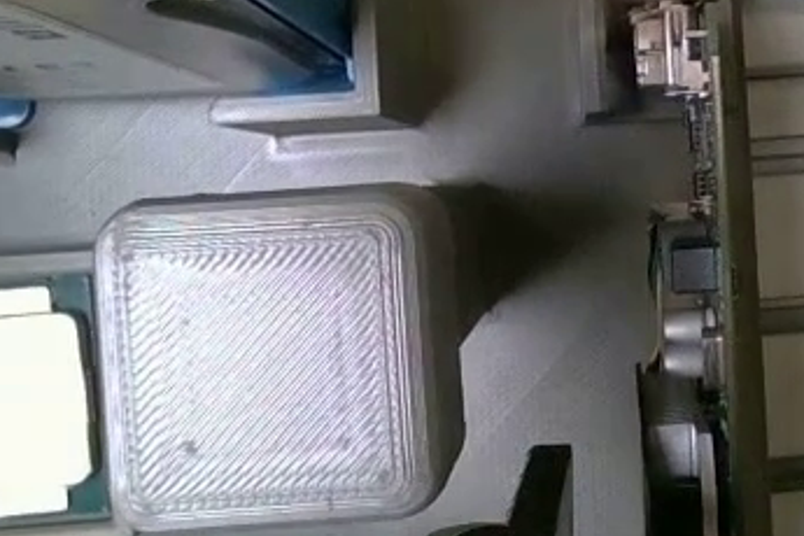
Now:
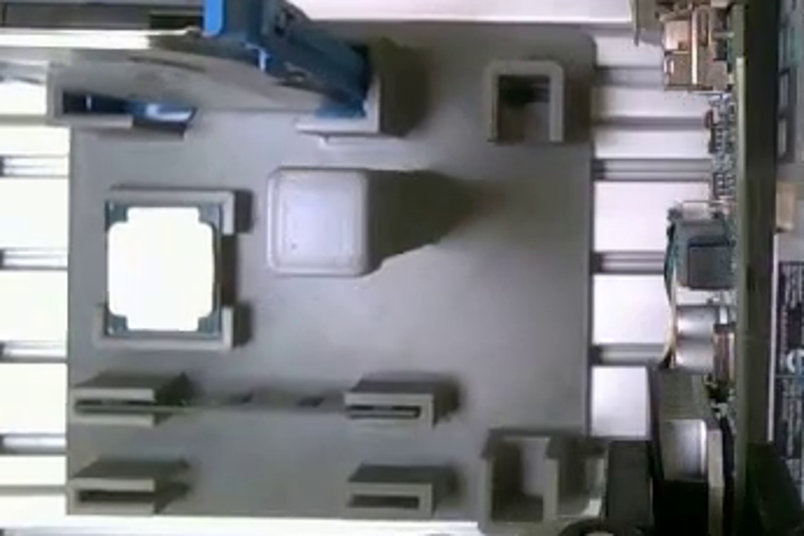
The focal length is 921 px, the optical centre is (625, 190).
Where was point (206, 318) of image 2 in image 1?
[81, 486]
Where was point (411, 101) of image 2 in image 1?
[433, 60]
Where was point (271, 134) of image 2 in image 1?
[179, 138]
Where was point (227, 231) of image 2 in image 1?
hidden
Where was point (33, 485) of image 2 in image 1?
out of view
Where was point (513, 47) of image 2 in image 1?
out of view
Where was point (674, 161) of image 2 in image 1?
out of view
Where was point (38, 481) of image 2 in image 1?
out of view
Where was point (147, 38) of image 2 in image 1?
out of view
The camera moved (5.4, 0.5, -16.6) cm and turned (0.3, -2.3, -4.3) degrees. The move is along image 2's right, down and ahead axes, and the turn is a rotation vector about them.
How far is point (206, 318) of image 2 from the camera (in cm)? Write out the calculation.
Same point in image 1: (81, 486)
Lens distortion: small
With the camera's turn undone = (81, 486) rotated by (-0.3, 2.3, 4.3) degrees = (109, 445)
Disparity in y = 445 − 318 = 127 px
Pixels from centre = 445 − 190 = 255 px
Depth = (focal length × move down − pixels from centre × move ahead) ÷ disparity = (921 × 0.5 − 255 × (-16.6)) ÷ 127 = (460.5 − (-4233)) ÷ 127 = 4693.5 ÷ 127 = 37.0 cm
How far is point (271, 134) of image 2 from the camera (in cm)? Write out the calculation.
Same point in image 1: (179, 138)
Lens distortion: small
With the camera's turn undone = (179, 138) rotated by (-0.3, 2.3, 4.3) degrees = (229, 112)
Disparity in x = 229 − 271 = -42 px
Pixels from centre = 229 − 625 = -396 px
Depth = (focal length × move right − pixels from centre × move ahead) ÷ disparity = (921 × 5.4 − (-396) × (-16.6)) ÷ (-42) = (4973.4 − 6573.6) ÷ (-42) = -1600.2 ÷ (-42) = 38.1 cm
